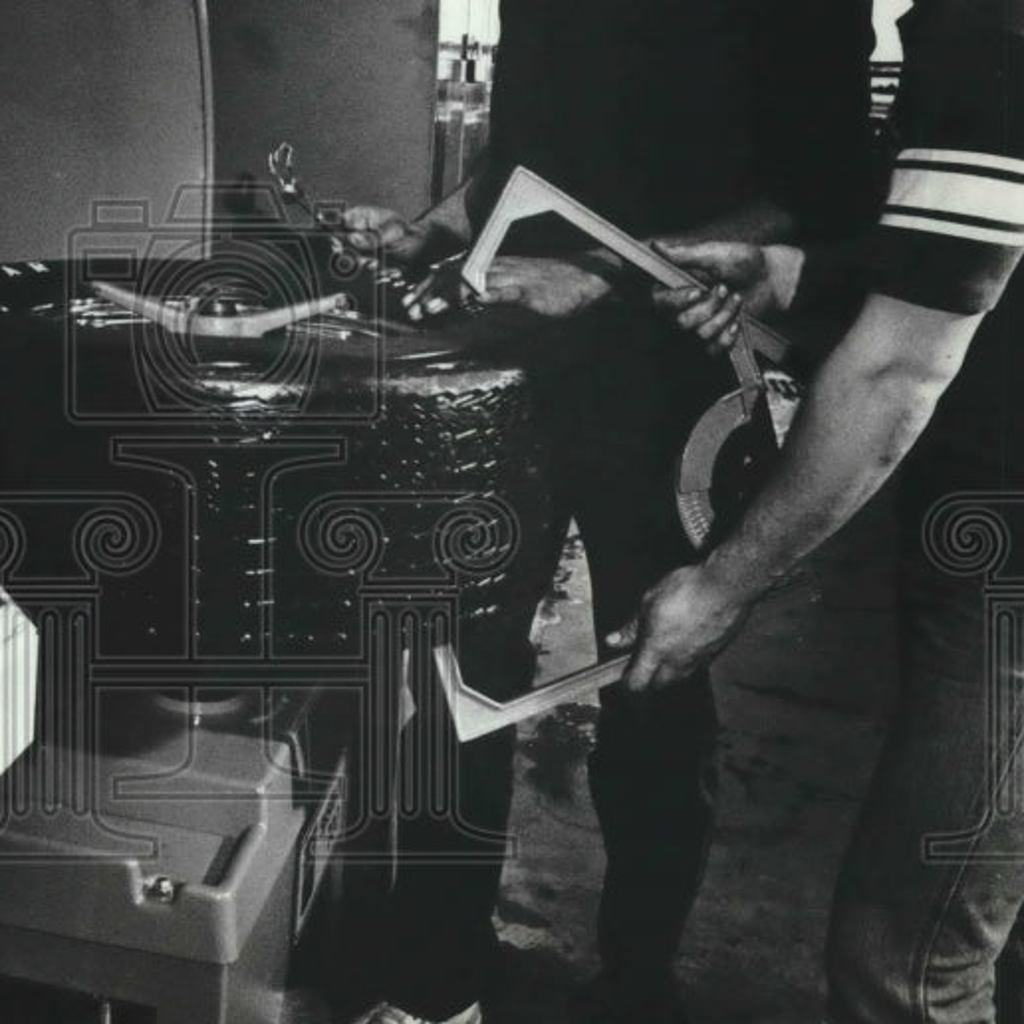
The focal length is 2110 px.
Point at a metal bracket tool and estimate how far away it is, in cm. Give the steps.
Position in the image: (693, 455)
Edges: (566, 701), (645, 245)
Apparent size = sqrt((645 - 566)**2 + (701 - 245)**2) = 463 px
Physical size ~ 48.8 cm
Distance from the camera = focal length * physical size / apparent size = 2110 * 48.8 / 463 = 222.4 cm
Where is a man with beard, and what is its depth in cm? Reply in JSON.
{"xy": [655, 149], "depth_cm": 219.4}
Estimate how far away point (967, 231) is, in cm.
213.9
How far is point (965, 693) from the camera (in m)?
2.214
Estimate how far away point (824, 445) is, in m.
2.189
